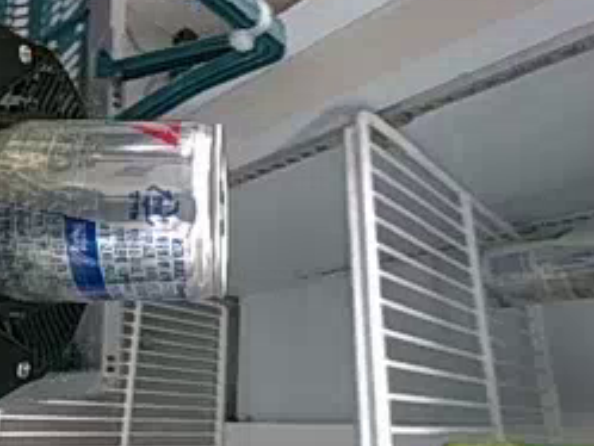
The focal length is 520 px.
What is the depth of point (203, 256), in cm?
13.9
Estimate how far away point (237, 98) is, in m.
0.35
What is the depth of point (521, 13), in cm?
26.3
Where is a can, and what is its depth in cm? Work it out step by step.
Position in the image: (41, 211)
Edge pixels: (25, 122), (25, 299)
Span in pixels = 299 - 122 = 177 px
Real span ~ 5.0 cm
Depth = focal length * real span / span in pixels = 520 * 5.0 / 177 = 14.7 cm
